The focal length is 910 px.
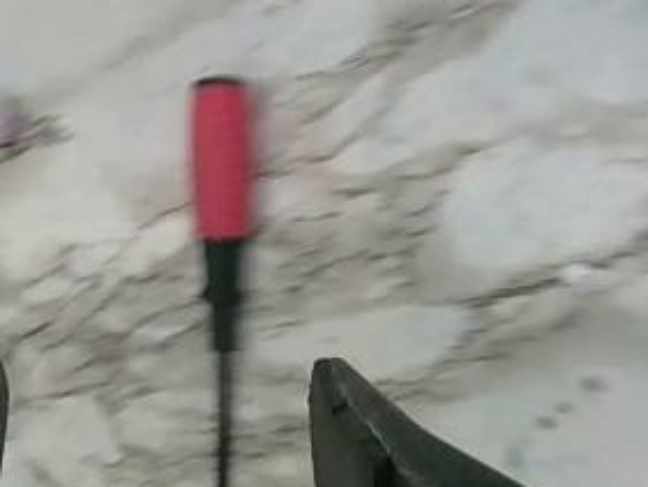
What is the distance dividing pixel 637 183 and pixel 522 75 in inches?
1.99

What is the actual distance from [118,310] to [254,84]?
0.10 meters

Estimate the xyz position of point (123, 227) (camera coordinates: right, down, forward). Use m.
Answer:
(-0.077, -0.006, 0.340)

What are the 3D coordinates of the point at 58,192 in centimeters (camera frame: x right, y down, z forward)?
(-10.4, -2.0, 34.5)

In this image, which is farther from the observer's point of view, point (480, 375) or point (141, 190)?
point (141, 190)

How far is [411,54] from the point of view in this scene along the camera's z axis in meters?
0.32

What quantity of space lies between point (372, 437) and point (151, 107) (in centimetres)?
24.9

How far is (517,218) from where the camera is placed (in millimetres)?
313

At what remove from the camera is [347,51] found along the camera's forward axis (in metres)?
0.32

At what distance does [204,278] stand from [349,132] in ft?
0.24

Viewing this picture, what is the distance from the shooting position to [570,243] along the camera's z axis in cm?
31.0

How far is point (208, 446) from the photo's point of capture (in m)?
0.34

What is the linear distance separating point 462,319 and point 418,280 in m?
0.02

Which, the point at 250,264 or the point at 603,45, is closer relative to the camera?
the point at 603,45

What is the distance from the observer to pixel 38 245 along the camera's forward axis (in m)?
0.35

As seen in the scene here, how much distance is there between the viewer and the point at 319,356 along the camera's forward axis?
0.33 meters

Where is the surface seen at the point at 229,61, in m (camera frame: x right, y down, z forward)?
(-0.035, -0.066, 0.330)

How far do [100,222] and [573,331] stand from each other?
0.570 feet

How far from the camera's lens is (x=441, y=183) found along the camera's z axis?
317 mm

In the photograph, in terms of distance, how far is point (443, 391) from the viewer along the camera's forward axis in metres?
0.32
